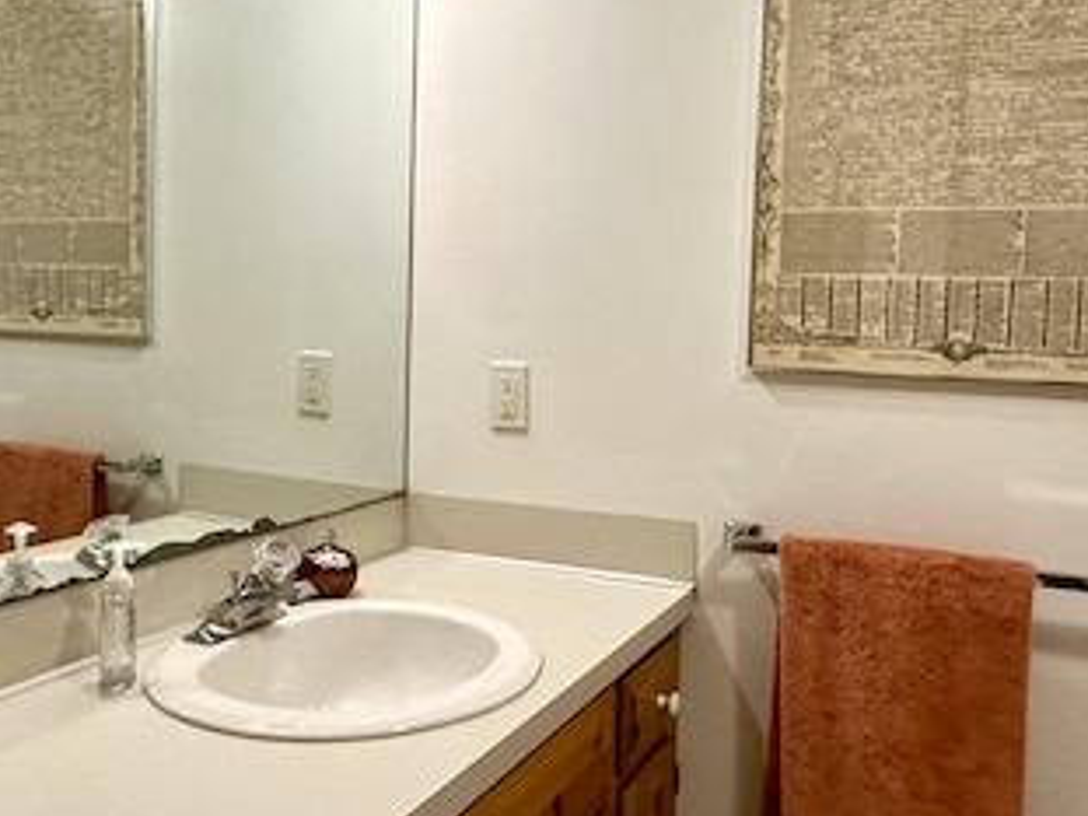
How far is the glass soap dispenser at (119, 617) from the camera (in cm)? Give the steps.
Endpoints: (116, 541), (116, 694)
Physical span ≈ 18.3 cm
Span in pixels = 694 - 541 = 153 px
Focal length ≈ 1020 px
Depth = focal length · physical span / span in pixels = 1020 · 18.3 / 153 = 122.0 cm
